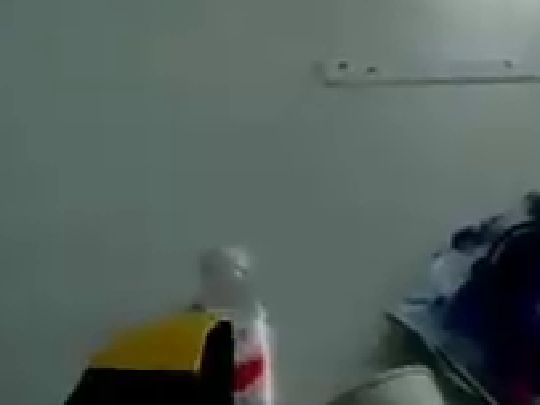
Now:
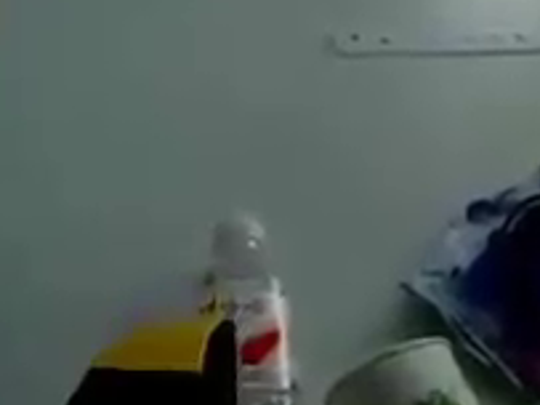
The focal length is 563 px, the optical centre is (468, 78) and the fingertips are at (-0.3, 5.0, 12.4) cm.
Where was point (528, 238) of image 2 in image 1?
[511, 267]
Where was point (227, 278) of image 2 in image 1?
[213, 306]
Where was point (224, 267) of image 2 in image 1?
[210, 296]
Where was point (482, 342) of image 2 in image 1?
[465, 370]
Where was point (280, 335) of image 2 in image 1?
[265, 363]
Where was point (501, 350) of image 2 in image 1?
[483, 378]
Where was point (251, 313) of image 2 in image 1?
[238, 340]
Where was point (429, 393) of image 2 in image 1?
out of view
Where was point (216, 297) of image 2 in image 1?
[206, 312]
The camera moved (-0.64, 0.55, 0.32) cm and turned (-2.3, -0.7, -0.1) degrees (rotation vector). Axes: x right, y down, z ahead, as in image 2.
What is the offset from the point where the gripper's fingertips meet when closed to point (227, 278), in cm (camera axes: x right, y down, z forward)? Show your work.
In image 1: (213, 306)
Lens distortion: too large to triangulate
Depth ≈ 25.6 cm
Right of the camera ≈ -12.4 cm
Down from the camera ≈ 10.2 cm
From the fingertips = (right, down, depth) − fingertips = (-12.4, 10.2, 25.6) − (-0.3, 5.0, 12.4) = (-12.1, 5.2, 13.2) cm
Would the fingertips close on that exact spot? no
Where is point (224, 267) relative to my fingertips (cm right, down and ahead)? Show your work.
In image 1: (210, 296)
Lens distortion: too large to triangulate
Depth ≈ 26.3 cm
Right of the camera ≈ -12.8 cm
Down from the camera ≈ 9.9 cm
From the fingertips = (right, down, depth) − fingertips = (-12.8, 9.9, 26.3) − (-0.3, 5.0, 12.4) = (-12.5, 4.9, 13.9) cm
Would the fingertips close on that exact spot? no
